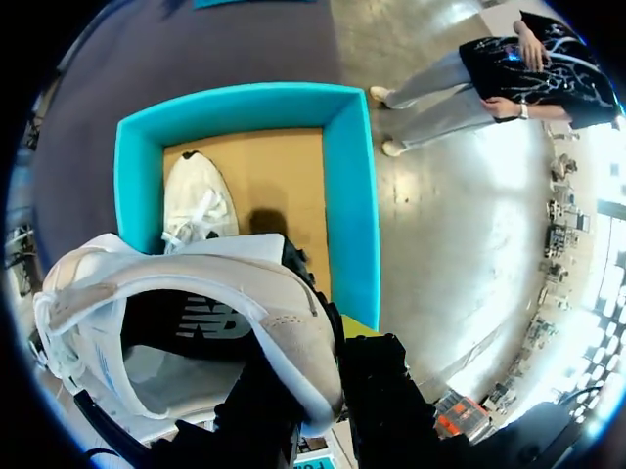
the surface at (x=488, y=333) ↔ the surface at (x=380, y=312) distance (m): 2.93
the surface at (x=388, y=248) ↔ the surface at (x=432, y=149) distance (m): 0.88
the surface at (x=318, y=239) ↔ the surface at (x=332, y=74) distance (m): 0.33
